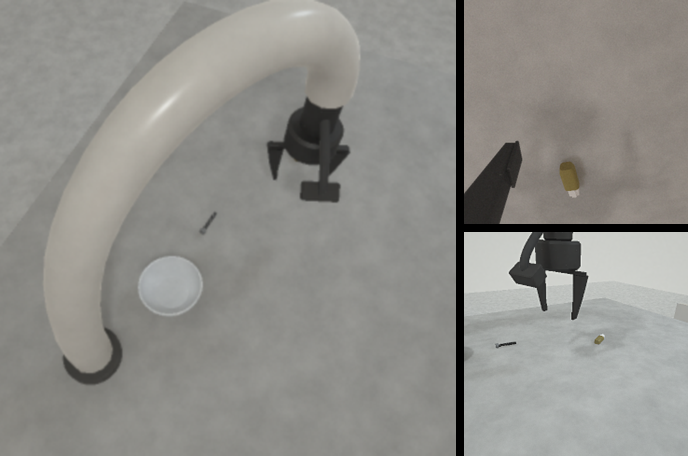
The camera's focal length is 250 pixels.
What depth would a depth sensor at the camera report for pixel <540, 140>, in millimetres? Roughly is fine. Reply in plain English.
251 millimeters.
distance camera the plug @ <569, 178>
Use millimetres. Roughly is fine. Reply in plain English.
264 millimeters.
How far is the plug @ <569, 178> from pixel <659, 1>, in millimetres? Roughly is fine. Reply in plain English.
Around 186 millimeters.
